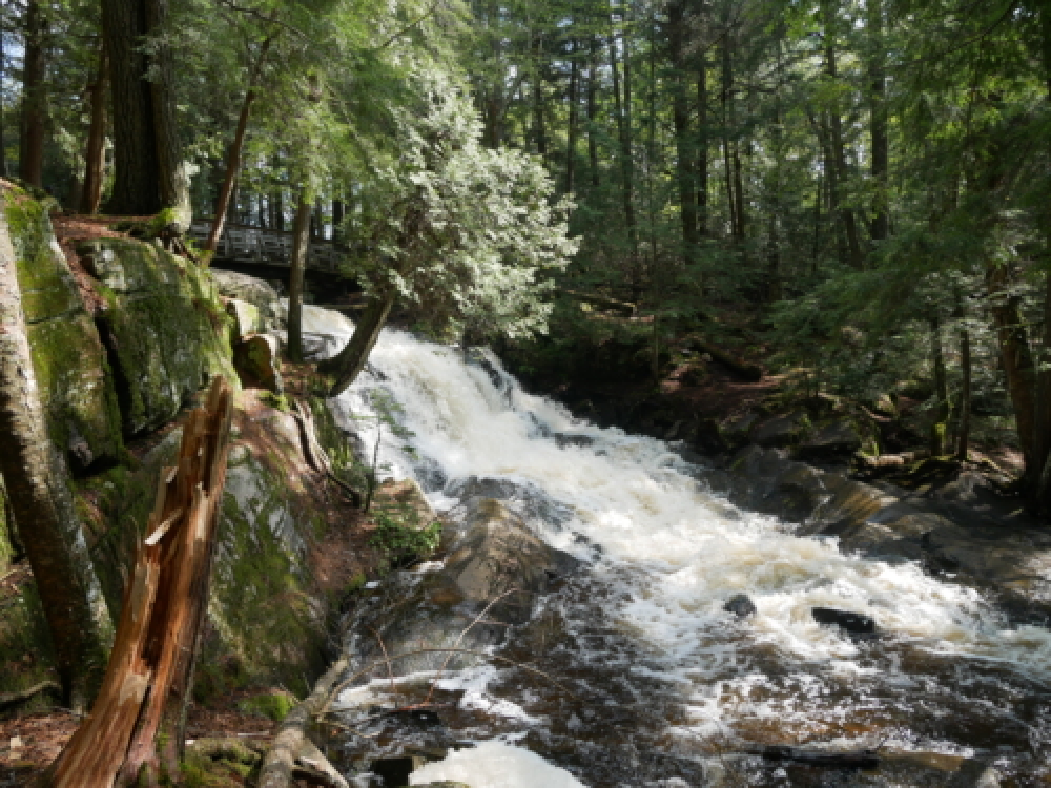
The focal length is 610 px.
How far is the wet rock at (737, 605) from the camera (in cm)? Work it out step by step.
Endpoints: (723, 607), (756, 607)
True size ≈ 40.5 cm
Size in pixels = 756 − 723 = 33 px
Depth = focal length × true size ÷ size in pixels = 610 × 40.5 ÷ 33 = 748.6 cm
